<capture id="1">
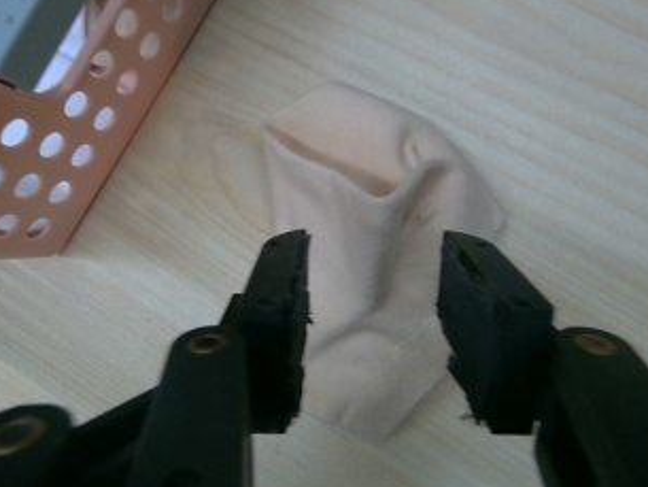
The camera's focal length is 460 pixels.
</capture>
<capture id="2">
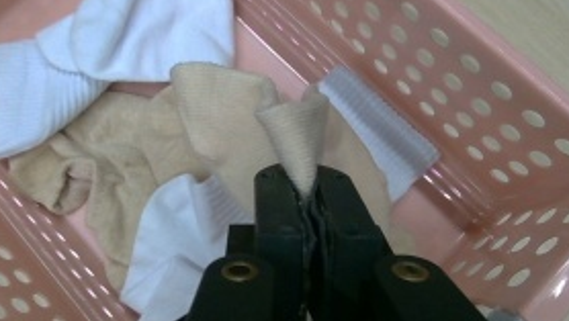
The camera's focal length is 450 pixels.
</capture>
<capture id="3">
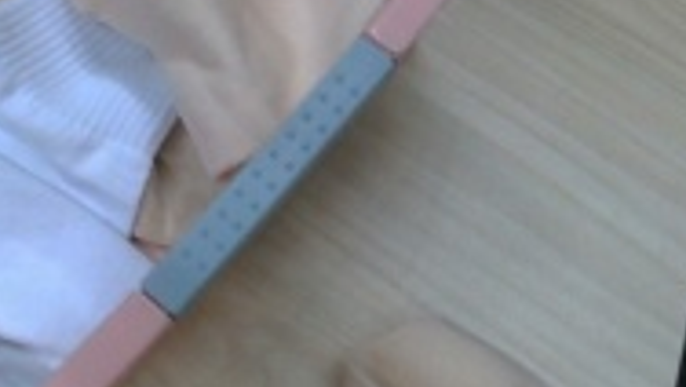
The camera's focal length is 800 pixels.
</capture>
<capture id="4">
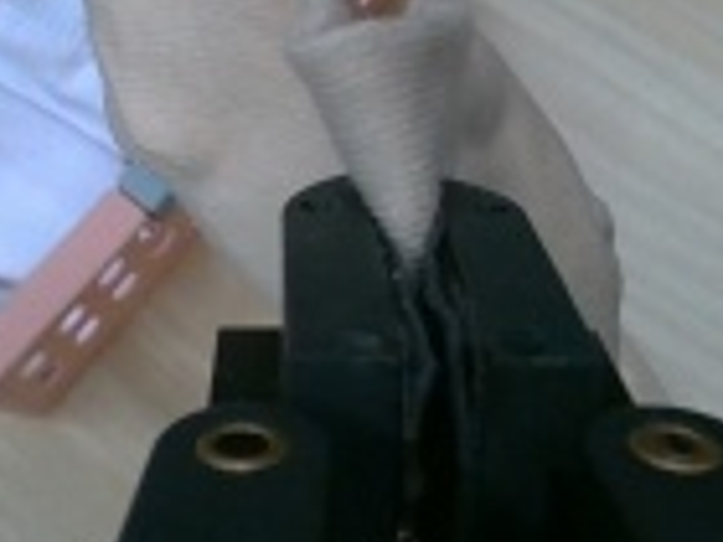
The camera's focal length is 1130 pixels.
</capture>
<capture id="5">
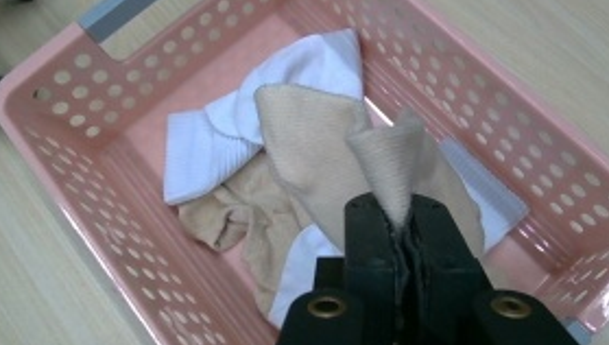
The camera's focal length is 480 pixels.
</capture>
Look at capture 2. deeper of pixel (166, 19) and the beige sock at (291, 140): pixel (166, 19)
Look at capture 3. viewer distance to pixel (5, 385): 0.23 m
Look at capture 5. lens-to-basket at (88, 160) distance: 0.33 m
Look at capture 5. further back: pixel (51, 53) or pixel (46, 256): pixel (46, 256)
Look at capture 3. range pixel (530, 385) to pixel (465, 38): 0.12 m
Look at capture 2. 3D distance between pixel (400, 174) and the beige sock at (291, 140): 0.12 m
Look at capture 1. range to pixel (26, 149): 0.14 m
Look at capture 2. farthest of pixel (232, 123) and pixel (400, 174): pixel (400, 174)
